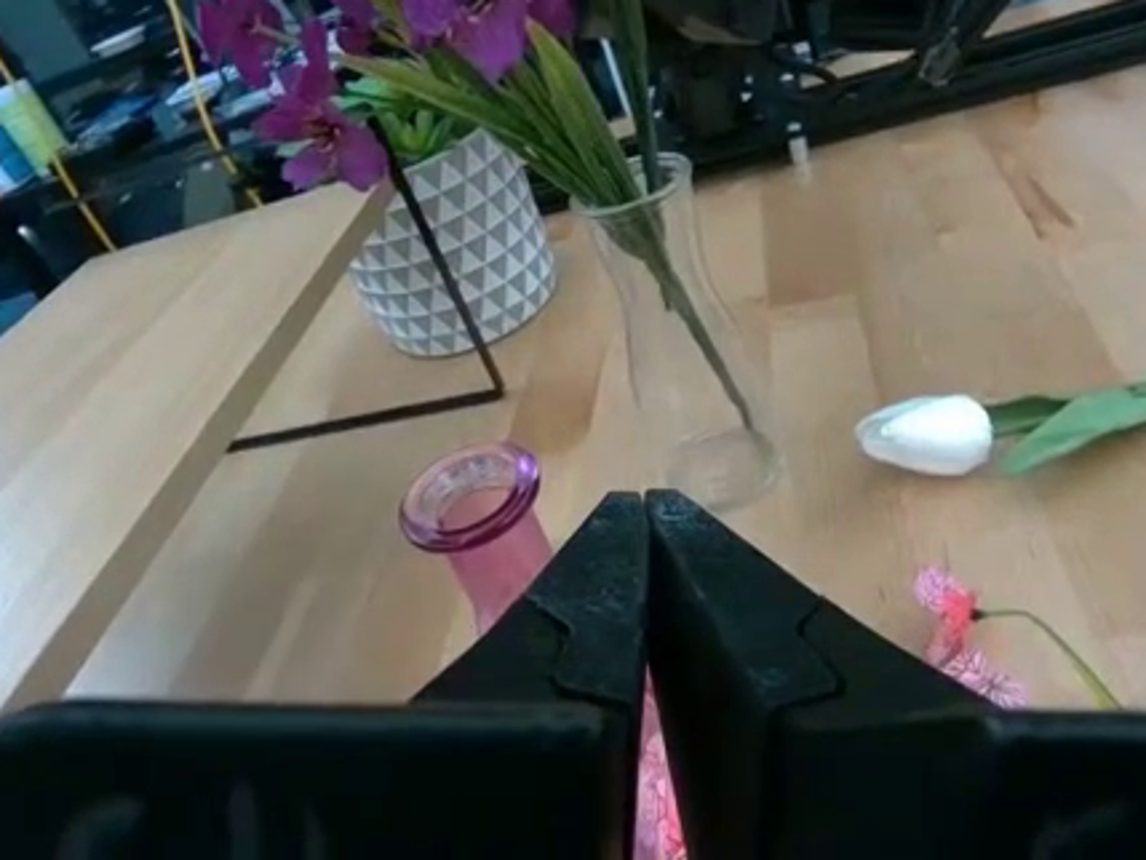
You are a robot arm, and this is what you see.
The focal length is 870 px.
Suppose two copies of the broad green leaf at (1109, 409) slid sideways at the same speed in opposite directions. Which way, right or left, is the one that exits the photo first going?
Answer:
right
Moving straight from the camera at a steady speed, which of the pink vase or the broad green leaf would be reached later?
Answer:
the broad green leaf
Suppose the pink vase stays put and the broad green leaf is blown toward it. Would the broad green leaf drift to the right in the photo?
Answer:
no
